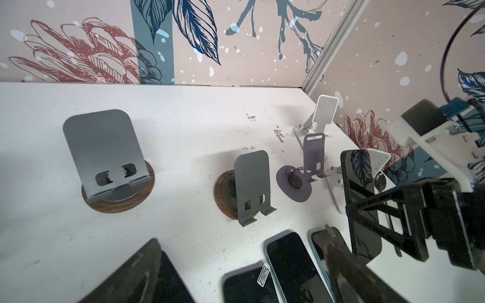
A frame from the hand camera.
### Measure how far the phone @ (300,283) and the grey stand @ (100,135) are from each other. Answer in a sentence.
distance from the phone @ (300,283) to the grey stand @ (100,135) is roughly 33.4 centimeters

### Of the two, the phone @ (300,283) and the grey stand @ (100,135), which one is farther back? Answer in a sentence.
Between the phone @ (300,283) and the grey stand @ (100,135), the one lying at greater depth is the phone.

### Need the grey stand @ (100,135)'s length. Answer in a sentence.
The overall length of the grey stand @ (100,135) works out to 11.9 centimeters.

